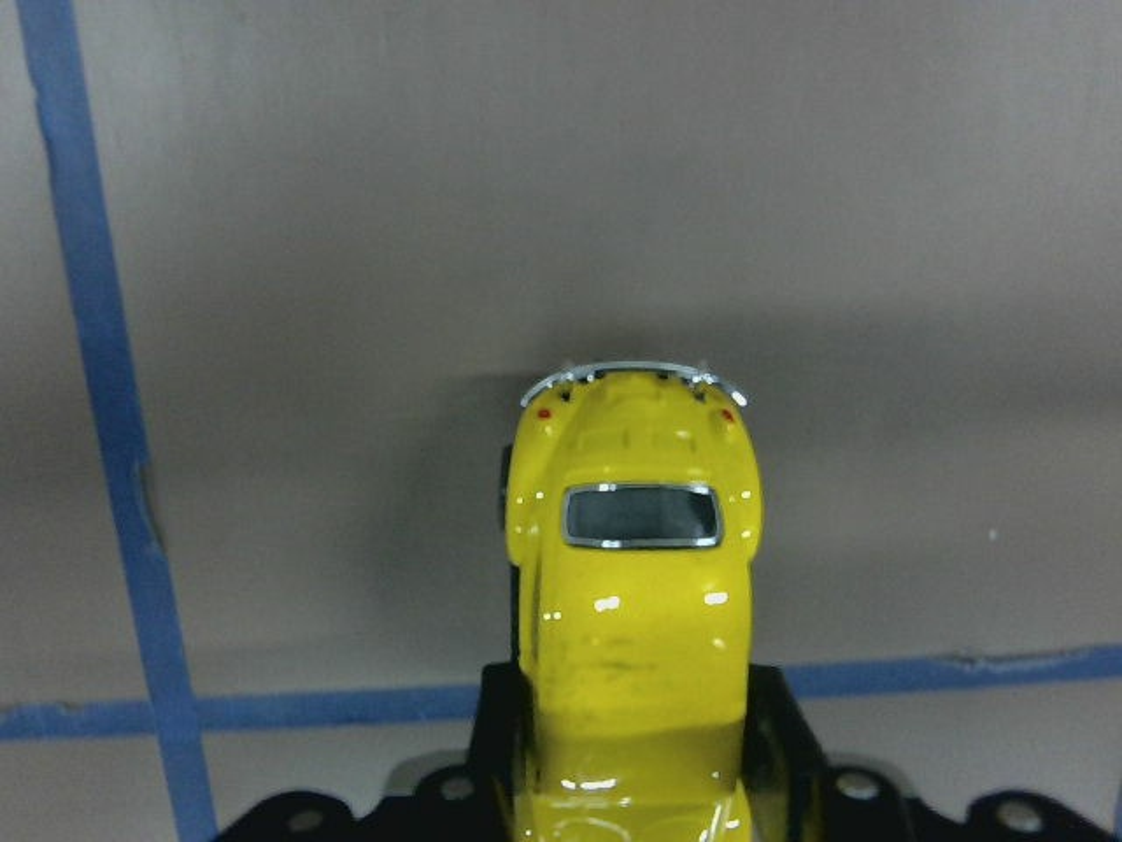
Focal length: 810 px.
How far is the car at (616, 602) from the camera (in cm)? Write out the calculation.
Actual size ~ 3.9 cm
Opposite edges: (516, 602), (751, 602)
Size in pixels = 751 - 516 = 235 px
Depth = focal length * actual size / size in pixels = 810 * 3.9 / 235 = 13.4 cm
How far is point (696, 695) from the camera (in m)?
0.133
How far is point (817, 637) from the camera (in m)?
0.195
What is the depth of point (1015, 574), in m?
0.193
